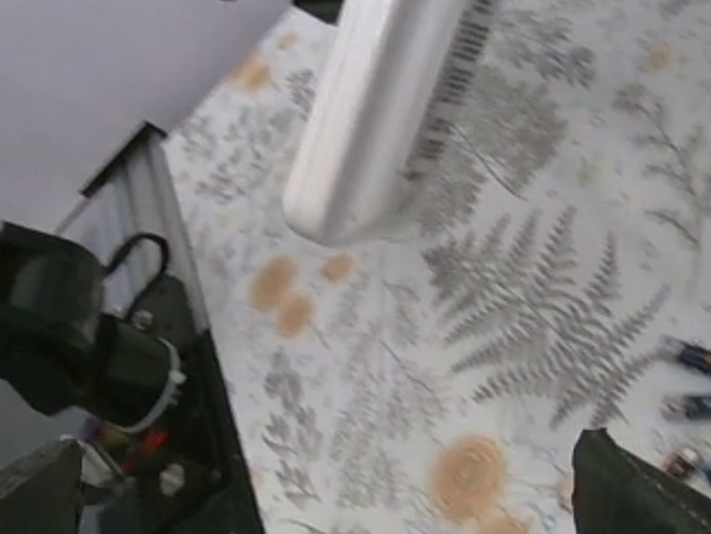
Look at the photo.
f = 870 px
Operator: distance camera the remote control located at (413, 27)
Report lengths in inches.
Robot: 7.3 inches
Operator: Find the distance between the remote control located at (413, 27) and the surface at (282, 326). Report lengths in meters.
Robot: 0.355 meters
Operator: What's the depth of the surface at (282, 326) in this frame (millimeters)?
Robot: 526 millimeters
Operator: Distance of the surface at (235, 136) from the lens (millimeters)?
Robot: 684 millimeters
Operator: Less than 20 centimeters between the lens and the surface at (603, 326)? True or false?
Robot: false
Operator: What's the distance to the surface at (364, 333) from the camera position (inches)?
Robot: 18.8 inches
